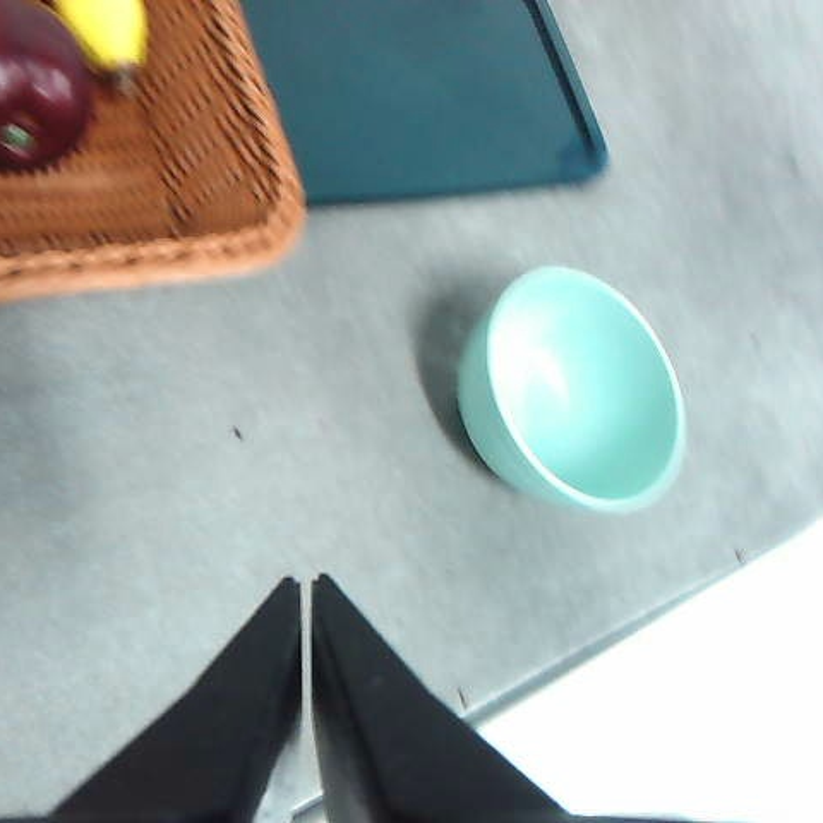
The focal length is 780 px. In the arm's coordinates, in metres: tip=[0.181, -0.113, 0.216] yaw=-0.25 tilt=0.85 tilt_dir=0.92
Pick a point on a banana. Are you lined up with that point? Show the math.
Banana: at (108, 26)
Going straight down, the gripper lands at: (98, 687)
Error right in the picture: about -0.031 m
Error up in the picture: about 0.251 m
Picture right, in the arm's axes = (cos(yaw), sin(yaw)) = (cos(-0.25), sin(-0.25)) = (0.969, -0.247)
Picture up, in the arm's axes = (-sin(yaw), cos(yaw)) = (0.247, 0.969)
Move = error right * picture right + error up * picture up = -0.031 * (0.969, -0.247) + 0.251 * (0.247, 0.969) = (0.032, 0.251) m
New position = tip + move = (0.181, -0.113) + (0.032, 0.251) = (0.213, 0.138) m
Length of the move = sqrt(0.032^2 + 0.251^2) = 0.253 m
Lined up (within 0.02 m)? 0.253 >= 0.02, so no
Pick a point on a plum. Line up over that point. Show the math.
Plum: at (6, 102)
Going straight down, the gripper lands at: (98, 687)
Error right in the picture: about -0.064 m
Error up in the picture: about 0.192 m
Picture right, in the arm's axes = (cos(yaw), sin(yaw)) = (cos(-0.25), sin(-0.25)) = (0.969, -0.247)
Picture up, in the arm's axes = (-sin(yaw), cos(yaw)) = (0.247, 0.969)
Move = error right * picture right + error up * picture up = -0.064 * (0.969, -0.247) + 0.192 * (0.247, 0.969) = (-0.015, 0.202) m
New position = tip + move = (0.181, -0.113) + (-0.015, 0.202) = (0.166, 0.089) m
Length of the move = sqrt((-0.015)^2 + 0.202^2) = 0.203 m
Lined up to begin with (within 0.02 m)? 0.203 >= 0.02, so no
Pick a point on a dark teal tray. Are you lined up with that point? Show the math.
Dark teal tray: at (432, 95)
Going straight down, the gripper lands at: (98, 687)
Error right in the picture: about 0.158 m
Error up in the picture: about 0.331 m
Picture right, in the arm's axes = (cos(yaw), sin(yaw)) = (cos(-0.25), sin(-0.25)) = (0.969, -0.247)
Picture up, in the arm's axes = (-sin(yaw), cos(yaw)) = (0.247, 0.969)
Move = error right * picture right + error up * picture up = 0.158 * (0.969, -0.247) + 0.331 * (0.247, 0.969) = (0.235, 0.282) m
New position = tip + move = (0.181, -0.113) + (0.235, 0.282) = (0.416, 0.169) m
Length of the move = sqrt(0.235^2 + 0.282^2) = 0.367 m
Lined up (within 0.02 m)? 0.367 >= 0.02, so no
